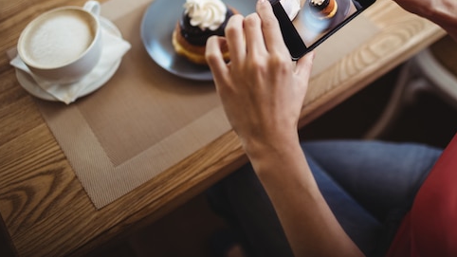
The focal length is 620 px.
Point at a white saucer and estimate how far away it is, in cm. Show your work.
Pixel: (87, 89)
Endpoints: (28, 92), (120, 36)
Size in the image = √((120 - 28)² + (92 - 36)²) = 108 px
Real size ≈ 13.0 cm
Distance = focal length × real size / size in the image = 620 × 13.0 / 108 = 74.6 cm
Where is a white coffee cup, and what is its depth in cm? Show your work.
Pixel: (63, 43)
Endpoints: (27, 66), (100, 11)
Size in the image = √((100 - 27)² + (66 - 11)²) = 91 px
Real size ≈ 10.6 cm
Distance = focal length × real size / size in the image = 620 × 10.6 / 91 = 72.2 cm
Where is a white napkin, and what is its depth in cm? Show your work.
Pixel: (96, 74)
Endpoints: (41, 87), (130, 46)
Size in the image = √((130 - 41)² + (87 - 46)²) = 98 px
Real size ≈ 12.0 cm
Distance = focal length × real size / size in the image = 620 × 12.0 / 98 = 75.9 cm
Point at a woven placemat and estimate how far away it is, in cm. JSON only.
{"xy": [162, 97], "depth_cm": 75.8}
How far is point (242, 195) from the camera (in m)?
0.832
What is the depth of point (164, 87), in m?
0.766
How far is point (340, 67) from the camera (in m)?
0.778
